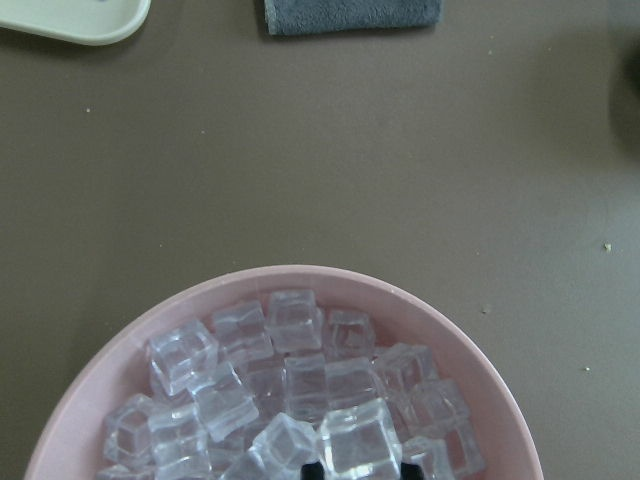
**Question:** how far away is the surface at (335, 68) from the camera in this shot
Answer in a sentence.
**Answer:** That's 31.4 cm.

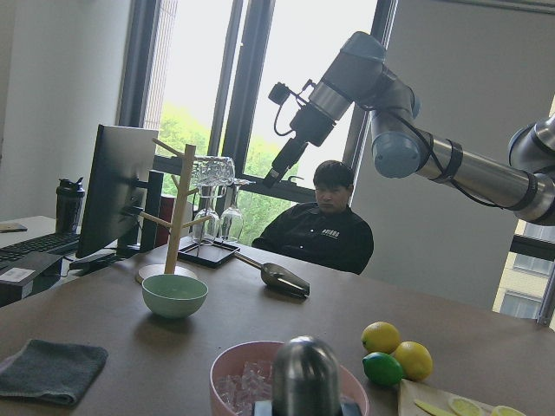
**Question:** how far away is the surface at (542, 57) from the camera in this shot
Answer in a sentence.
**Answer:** That's 205.6 cm.

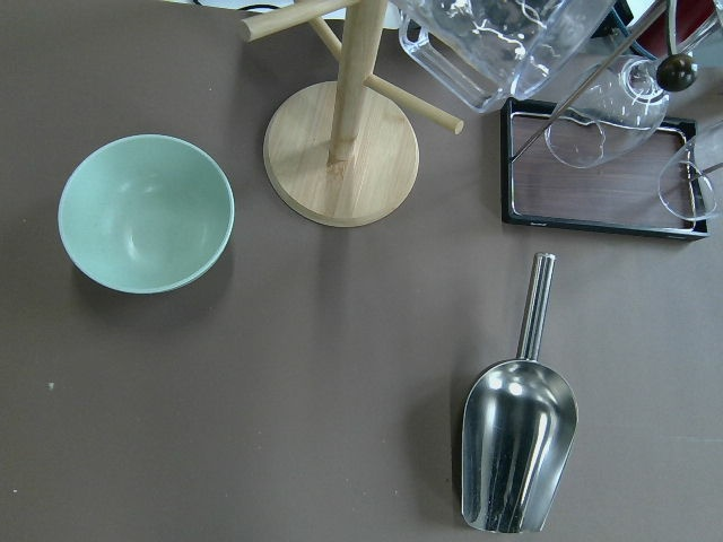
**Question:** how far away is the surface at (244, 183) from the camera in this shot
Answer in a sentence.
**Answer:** That's 49.4 cm.

